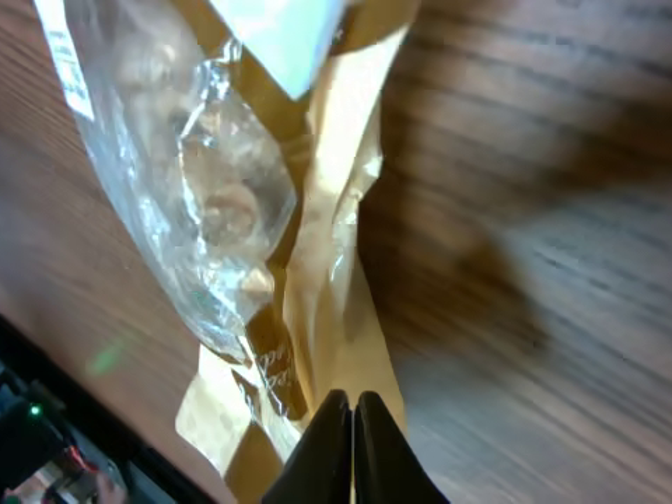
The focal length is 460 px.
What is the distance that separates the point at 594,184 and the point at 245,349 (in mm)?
92

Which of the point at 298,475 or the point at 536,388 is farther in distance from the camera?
the point at 536,388

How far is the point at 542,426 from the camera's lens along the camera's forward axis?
129 millimetres

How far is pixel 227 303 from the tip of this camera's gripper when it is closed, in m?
0.043

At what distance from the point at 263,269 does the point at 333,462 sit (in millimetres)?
58

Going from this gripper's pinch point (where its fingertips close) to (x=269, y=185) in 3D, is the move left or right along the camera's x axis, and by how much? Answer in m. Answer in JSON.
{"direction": "left", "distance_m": 0.018}

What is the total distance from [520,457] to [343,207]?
0.099 meters

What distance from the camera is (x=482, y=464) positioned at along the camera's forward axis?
0.154 metres

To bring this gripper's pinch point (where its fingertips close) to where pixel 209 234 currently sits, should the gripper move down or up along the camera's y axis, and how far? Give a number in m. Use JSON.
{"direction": "up", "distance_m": 0.039}

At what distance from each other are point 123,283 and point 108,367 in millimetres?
141

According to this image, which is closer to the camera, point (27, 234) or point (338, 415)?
point (338, 415)

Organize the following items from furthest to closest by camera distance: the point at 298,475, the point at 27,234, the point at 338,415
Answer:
the point at 27,234 → the point at 338,415 → the point at 298,475

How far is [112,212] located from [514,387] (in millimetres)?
185

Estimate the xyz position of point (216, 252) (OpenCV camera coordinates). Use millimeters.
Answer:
(-30, 0, 114)

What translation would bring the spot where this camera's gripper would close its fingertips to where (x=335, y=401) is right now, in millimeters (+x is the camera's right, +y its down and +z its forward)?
(-3, -6, -8)

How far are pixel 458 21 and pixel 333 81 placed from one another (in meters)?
0.028

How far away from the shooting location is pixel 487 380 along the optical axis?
0.432ft

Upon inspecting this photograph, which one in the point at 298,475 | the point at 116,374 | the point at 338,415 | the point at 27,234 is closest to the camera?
the point at 298,475

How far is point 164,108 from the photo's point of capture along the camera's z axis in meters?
0.108

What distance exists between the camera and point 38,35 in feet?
0.565

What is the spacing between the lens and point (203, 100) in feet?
0.338

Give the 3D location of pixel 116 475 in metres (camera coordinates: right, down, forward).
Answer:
(-0.201, 0.206, 0.422)

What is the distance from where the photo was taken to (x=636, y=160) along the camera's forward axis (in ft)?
0.267

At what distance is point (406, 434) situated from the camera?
0.545 ft

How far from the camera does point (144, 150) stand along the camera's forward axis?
11.5 cm

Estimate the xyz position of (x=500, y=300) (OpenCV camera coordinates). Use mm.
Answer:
(42, 12, 115)

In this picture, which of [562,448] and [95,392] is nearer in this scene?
[562,448]
